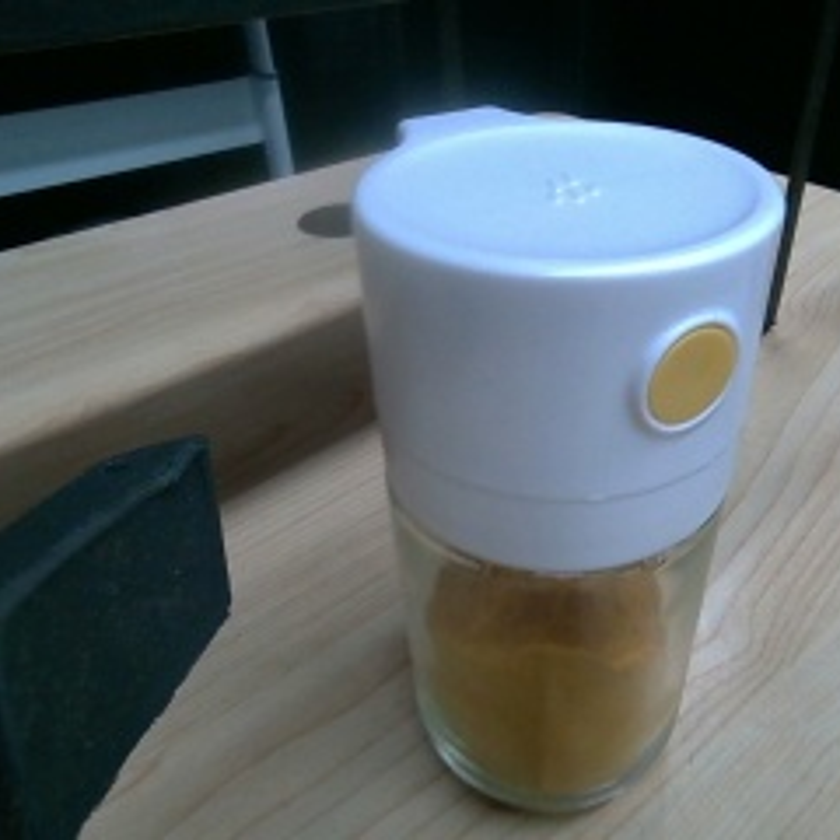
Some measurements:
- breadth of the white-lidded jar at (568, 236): 5.5 cm
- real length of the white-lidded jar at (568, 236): 13.2 cm
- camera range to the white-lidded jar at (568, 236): 9.5 cm
